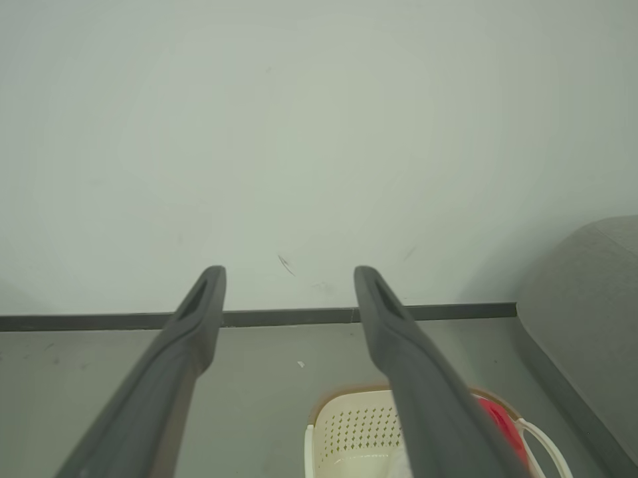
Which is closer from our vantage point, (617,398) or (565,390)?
(617,398)

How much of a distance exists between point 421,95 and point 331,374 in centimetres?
50.7

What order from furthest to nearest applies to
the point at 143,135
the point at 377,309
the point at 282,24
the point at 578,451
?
1. the point at 578,451
2. the point at 143,135
3. the point at 282,24
4. the point at 377,309

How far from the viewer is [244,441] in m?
0.50

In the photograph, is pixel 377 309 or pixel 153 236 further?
pixel 153 236

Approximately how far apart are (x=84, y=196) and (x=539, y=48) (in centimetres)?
75.5

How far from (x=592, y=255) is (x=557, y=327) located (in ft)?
0.42

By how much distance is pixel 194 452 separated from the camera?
0.47m

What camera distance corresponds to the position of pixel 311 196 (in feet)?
1.88

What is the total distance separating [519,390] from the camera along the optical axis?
633 mm

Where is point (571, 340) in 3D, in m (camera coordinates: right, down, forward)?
(0.396, 0.161, 0.526)

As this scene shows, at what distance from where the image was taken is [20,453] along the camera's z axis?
1.401ft

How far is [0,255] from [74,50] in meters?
0.42

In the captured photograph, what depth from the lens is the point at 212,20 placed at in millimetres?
409

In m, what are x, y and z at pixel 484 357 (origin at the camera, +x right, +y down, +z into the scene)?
(0.342, 0.246, 0.694)

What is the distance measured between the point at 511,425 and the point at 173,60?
0.66 m

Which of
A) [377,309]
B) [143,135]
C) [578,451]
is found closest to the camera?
[377,309]

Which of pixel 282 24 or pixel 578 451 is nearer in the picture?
pixel 282 24

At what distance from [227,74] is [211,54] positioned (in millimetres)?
33

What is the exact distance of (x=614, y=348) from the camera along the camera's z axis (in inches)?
18.19

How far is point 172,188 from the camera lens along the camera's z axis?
53.0 cm

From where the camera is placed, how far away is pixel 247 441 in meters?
0.50

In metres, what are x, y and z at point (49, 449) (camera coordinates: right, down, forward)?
(-0.398, 0.313, 0.440)
